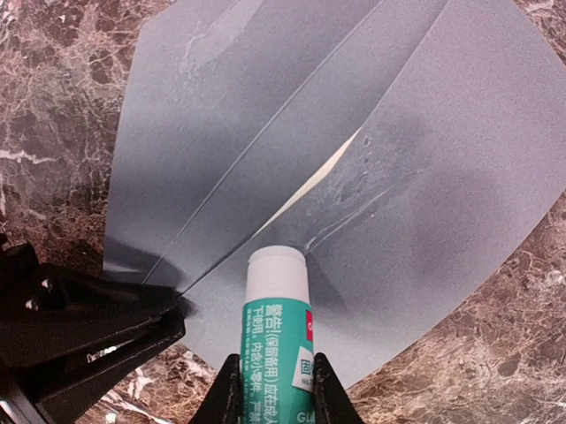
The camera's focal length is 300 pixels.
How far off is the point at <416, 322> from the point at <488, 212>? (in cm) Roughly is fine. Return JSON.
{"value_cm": 6}
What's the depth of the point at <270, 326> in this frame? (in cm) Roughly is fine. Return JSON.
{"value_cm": 8}
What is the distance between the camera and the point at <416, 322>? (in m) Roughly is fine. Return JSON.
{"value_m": 0.12}
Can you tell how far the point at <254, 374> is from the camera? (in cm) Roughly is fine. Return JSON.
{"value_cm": 8}
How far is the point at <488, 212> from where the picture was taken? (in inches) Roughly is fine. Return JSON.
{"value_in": 4}
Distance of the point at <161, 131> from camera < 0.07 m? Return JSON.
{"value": false}
